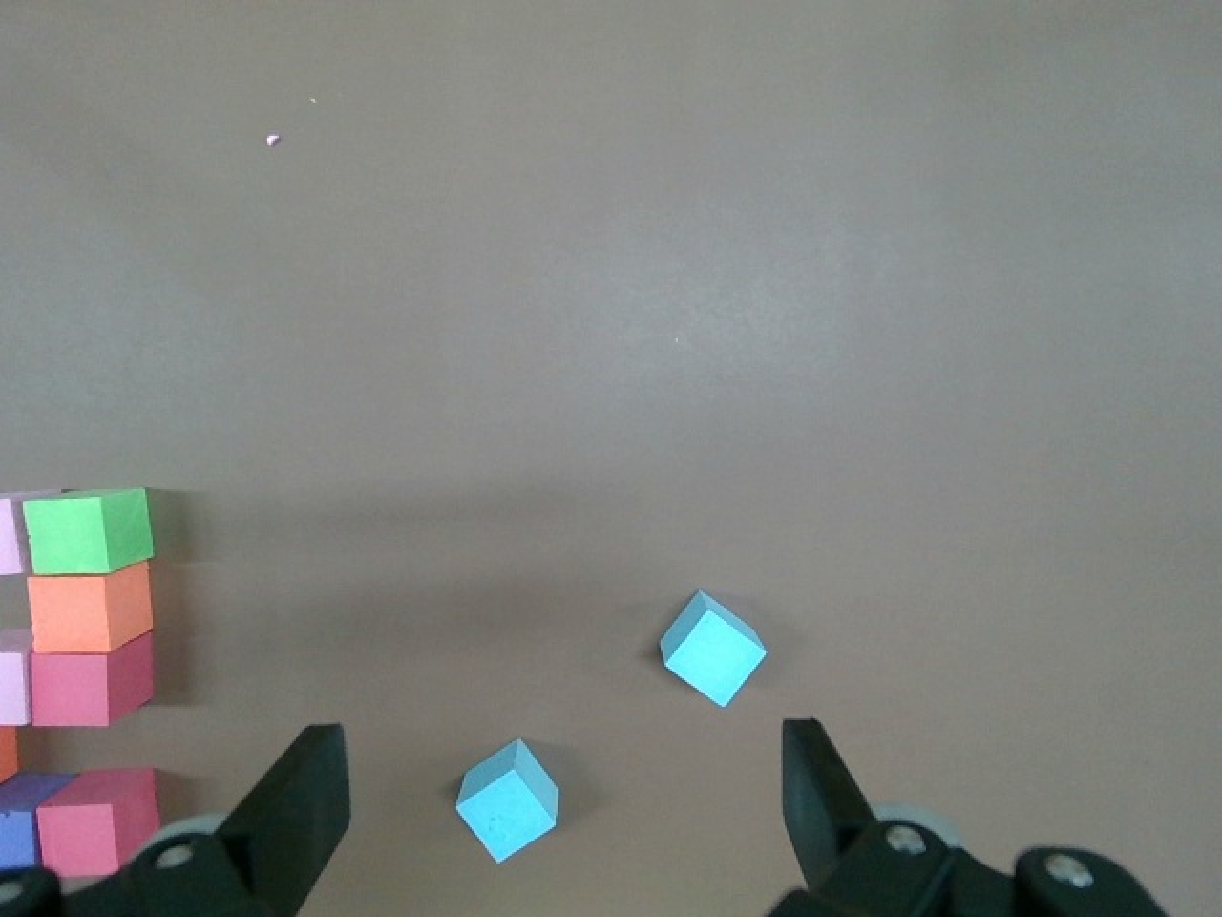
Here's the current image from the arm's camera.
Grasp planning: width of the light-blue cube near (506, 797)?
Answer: Close to 0.07 meters.
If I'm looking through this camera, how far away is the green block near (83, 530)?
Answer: Approximately 0.56 meters.
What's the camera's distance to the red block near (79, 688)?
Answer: It's 0.58 meters away.
